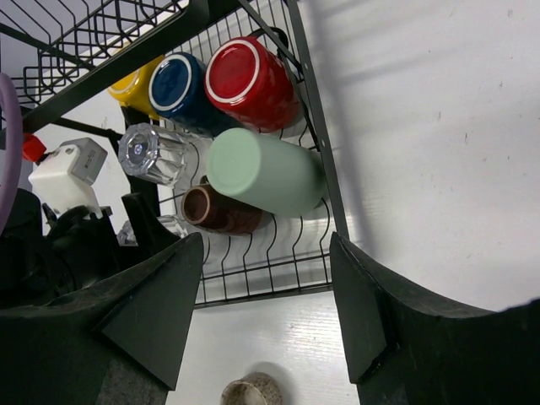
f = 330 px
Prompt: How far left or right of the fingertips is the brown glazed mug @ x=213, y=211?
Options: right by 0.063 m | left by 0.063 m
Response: left by 0.063 m

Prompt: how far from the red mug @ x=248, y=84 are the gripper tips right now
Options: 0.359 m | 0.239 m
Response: 0.239 m

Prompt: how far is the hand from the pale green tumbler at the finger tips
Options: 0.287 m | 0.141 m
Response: 0.141 m

